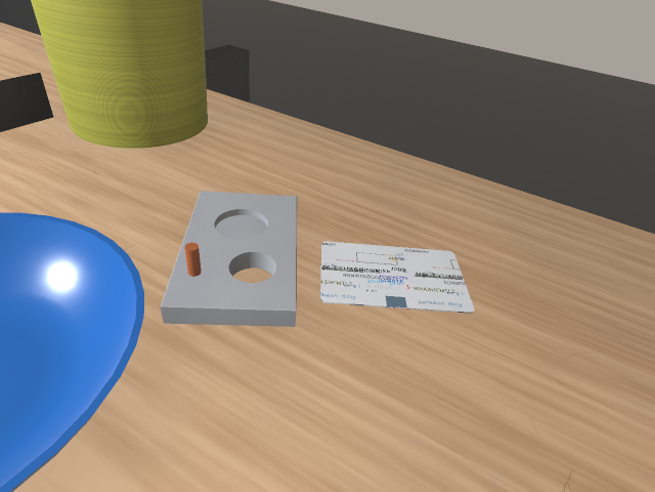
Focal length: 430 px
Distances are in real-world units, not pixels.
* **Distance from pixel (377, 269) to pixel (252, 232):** 79 mm
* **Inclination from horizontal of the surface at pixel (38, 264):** 43°
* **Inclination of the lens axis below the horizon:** 38°
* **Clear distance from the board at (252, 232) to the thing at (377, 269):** 14 mm
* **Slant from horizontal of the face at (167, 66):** 89°
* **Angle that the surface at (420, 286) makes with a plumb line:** 90°
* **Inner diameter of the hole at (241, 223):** 32 mm
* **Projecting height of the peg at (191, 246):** 17 mm
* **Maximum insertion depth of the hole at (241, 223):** 5 mm
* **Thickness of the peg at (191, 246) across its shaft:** 7 mm
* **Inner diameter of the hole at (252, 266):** 25 mm
